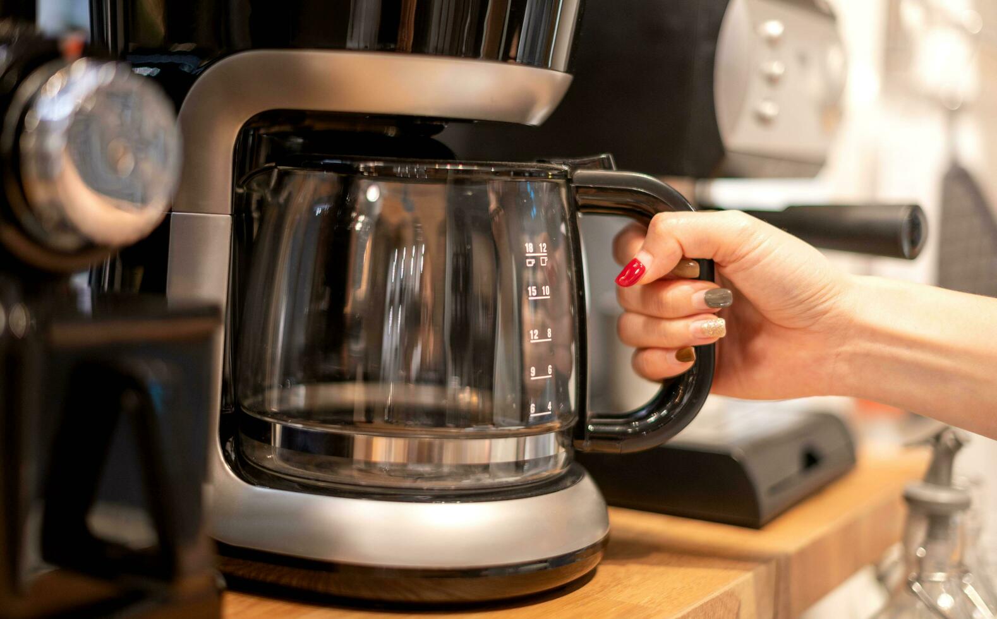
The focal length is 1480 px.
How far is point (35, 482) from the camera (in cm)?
47.5
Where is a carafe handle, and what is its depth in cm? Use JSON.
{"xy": [673, 389], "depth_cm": 69.1}
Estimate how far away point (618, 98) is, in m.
0.779
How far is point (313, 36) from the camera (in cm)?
60.3
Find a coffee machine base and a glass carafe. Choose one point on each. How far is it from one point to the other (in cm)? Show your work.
Coffee machine base: pixel (410, 542), depth ≈ 60.1 cm
Glass carafe: pixel (429, 322), depth ≈ 62.4 cm
Difference across the image ≈ 8.9 cm
Depth difference = 62.4 - 60.1 = 2.3 cm
Distance = √(difference across the image² + depth difference²) = √(8.9² + 2.3²) = 9.2 cm
